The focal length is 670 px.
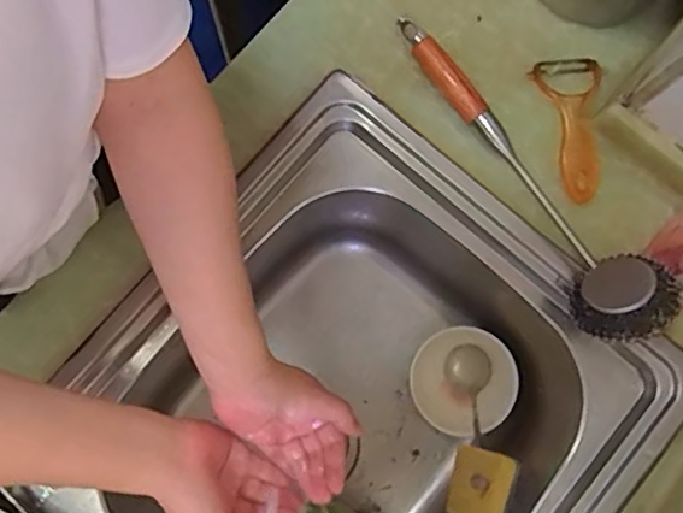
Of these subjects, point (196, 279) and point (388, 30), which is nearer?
point (196, 279)

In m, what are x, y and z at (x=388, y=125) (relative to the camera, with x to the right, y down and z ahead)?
(0.042, -0.118, 0.609)

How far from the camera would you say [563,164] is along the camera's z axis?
0.600 m

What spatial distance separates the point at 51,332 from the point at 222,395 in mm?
185

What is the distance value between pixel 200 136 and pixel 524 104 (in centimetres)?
32.7

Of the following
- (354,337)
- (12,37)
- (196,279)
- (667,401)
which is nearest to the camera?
(12,37)

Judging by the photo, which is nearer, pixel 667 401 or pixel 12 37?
pixel 12 37

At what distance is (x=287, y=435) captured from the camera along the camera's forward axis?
1.740ft

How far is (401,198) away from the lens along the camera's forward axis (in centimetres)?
63.0

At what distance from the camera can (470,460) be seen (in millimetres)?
648

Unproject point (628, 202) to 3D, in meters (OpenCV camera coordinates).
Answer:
(0.258, -0.048, 0.611)

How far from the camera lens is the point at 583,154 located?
59.9cm

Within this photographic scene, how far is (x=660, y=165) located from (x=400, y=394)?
36.6 cm

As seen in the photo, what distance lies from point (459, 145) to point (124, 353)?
0.370 meters

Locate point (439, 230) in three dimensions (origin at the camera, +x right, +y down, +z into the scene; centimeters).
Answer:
(9.0, -2.4, 62.3)

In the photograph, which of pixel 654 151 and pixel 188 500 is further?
pixel 654 151

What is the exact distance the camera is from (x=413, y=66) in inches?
24.11

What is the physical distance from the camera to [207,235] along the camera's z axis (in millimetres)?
434

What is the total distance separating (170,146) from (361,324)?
0.432 metres

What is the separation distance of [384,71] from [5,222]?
379 millimetres

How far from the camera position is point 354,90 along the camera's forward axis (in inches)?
23.97

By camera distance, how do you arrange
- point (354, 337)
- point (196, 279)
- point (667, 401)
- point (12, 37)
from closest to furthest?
point (12, 37), point (196, 279), point (667, 401), point (354, 337)

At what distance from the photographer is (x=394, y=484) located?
0.767 meters
